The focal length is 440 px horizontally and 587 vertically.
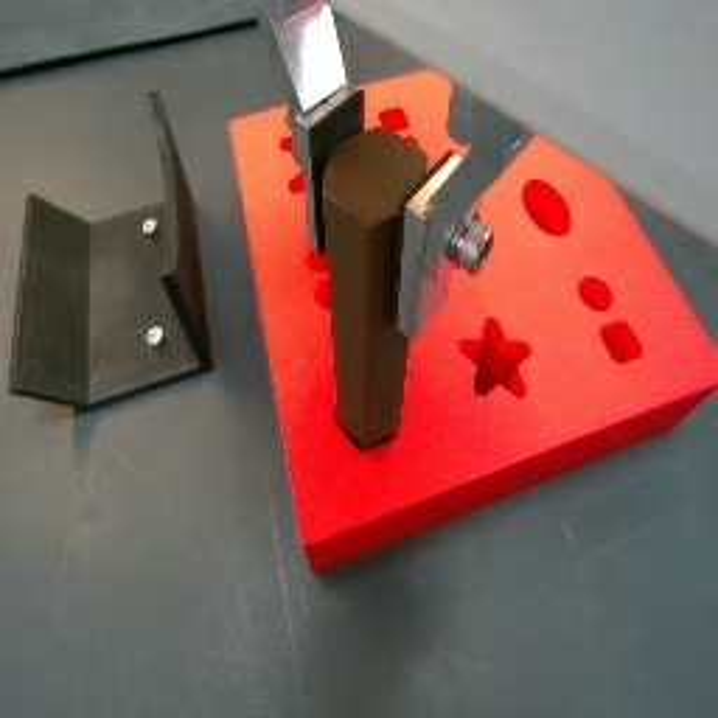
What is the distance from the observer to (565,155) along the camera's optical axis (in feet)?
0.946

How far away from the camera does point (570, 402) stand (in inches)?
8.61

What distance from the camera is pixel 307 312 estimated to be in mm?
242

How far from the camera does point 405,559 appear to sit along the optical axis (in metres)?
0.238

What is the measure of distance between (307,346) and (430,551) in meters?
0.108

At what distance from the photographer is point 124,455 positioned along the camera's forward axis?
262mm

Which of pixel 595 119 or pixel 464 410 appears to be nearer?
pixel 595 119

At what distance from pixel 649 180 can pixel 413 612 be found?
0.669 feet

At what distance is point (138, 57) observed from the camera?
16.37 inches

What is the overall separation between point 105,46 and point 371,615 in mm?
447

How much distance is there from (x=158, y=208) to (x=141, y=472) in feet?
0.515

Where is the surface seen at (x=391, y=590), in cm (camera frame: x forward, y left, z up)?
(23.2, -2.1, -9.2)

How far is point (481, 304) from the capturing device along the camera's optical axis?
24.3 cm

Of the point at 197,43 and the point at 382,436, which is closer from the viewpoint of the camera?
the point at 382,436

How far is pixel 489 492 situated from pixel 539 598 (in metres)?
0.050

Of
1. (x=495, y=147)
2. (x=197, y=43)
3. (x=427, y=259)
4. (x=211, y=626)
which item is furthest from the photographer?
(x=197, y=43)

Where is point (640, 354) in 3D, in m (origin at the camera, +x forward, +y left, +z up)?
(0.232, -0.155, 0.002)

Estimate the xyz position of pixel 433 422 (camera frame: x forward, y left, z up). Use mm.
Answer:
(215, -40, -23)

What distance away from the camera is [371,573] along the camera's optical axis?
23.6cm

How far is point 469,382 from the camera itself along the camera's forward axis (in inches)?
8.81

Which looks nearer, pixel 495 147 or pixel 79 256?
pixel 495 147

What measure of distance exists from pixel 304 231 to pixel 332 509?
0.422 ft

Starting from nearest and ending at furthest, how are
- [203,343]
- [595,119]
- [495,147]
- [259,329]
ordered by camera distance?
[595,119], [495,147], [203,343], [259,329]
